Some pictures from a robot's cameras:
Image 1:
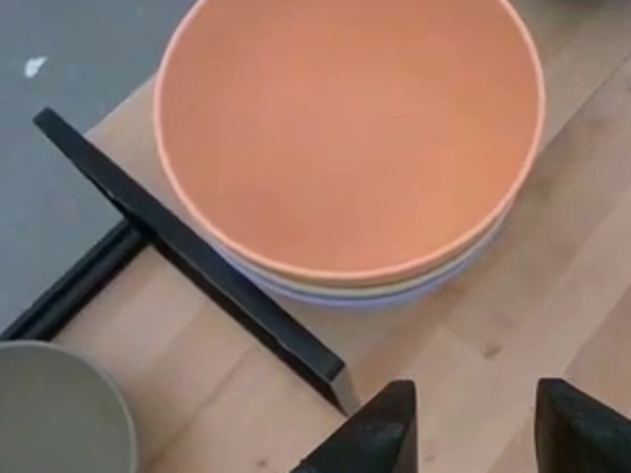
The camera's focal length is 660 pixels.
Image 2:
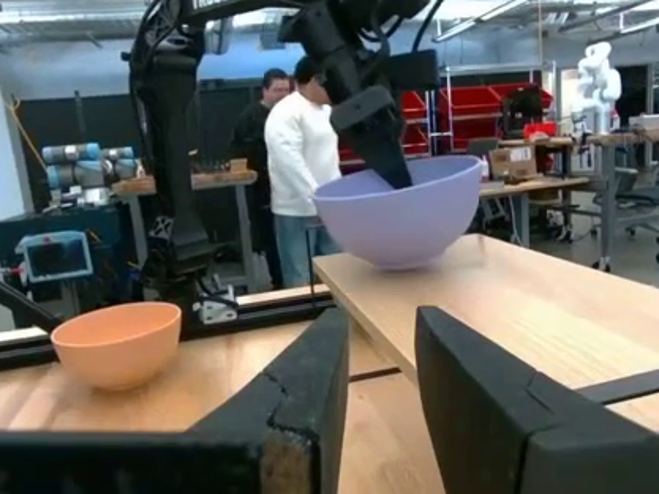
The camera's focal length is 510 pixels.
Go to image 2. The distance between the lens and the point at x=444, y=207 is 38.6 centimetres.
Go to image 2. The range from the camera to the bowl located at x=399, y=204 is 38.0 centimetres.
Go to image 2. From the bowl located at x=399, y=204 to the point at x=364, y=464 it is 22.1 centimetres.
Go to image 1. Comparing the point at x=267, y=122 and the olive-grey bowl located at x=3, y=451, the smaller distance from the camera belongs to the point at x=267, y=122.
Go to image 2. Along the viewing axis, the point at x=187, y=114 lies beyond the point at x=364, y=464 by 28.1 centimetres.
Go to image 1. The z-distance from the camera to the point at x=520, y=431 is 44.7 centimetres.
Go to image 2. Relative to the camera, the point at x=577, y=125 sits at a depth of 345.0 centimetres.
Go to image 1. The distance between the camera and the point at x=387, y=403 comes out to 9.1 centimetres.
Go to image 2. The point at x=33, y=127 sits 365.6 centimetres from the camera.
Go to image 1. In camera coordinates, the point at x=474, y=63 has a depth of 27.8 centimetres.
